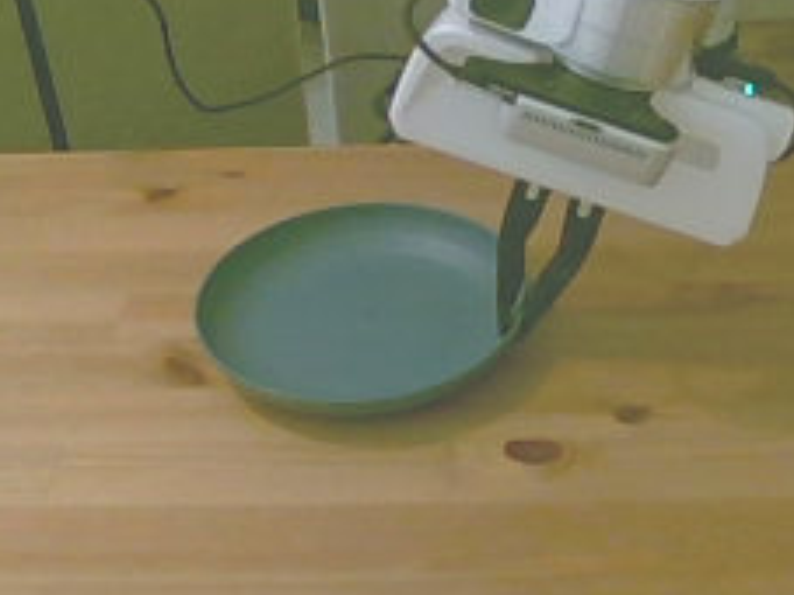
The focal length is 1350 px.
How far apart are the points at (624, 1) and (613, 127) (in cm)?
8.0
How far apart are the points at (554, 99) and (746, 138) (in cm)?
10.0
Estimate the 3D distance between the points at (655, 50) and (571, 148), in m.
0.077
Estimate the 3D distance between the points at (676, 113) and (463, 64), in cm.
11.2
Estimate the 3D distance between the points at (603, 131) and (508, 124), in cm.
4.9
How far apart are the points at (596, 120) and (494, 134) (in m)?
0.054
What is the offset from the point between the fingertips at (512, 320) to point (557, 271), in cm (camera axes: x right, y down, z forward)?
2.4, -2.9, -3.2
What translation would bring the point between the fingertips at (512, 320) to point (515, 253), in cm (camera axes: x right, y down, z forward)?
0.1, -3.8, -3.2
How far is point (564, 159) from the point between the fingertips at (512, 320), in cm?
11.4
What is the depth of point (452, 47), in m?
0.689
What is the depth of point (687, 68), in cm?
67.4
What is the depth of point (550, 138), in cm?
70.4
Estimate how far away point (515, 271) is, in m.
0.749
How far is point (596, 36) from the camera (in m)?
0.650
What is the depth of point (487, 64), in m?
0.695
